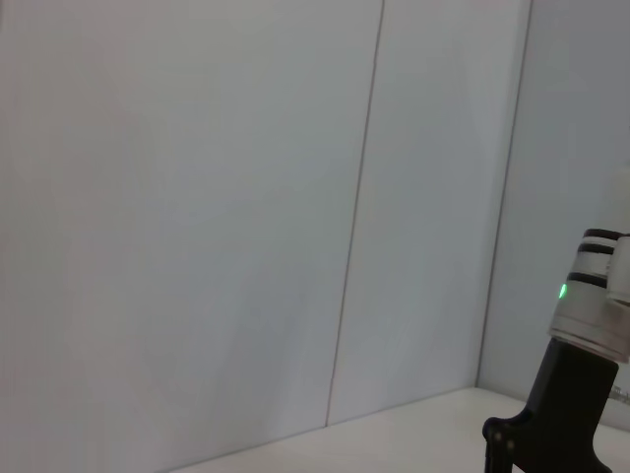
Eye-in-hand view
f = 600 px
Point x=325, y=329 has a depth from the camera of 654 mm.
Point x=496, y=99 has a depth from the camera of 897 mm.
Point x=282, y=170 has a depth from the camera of 571 mm.
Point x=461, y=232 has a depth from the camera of 867 mm.
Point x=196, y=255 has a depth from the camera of 506 mm.
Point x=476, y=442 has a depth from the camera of 702 mm.
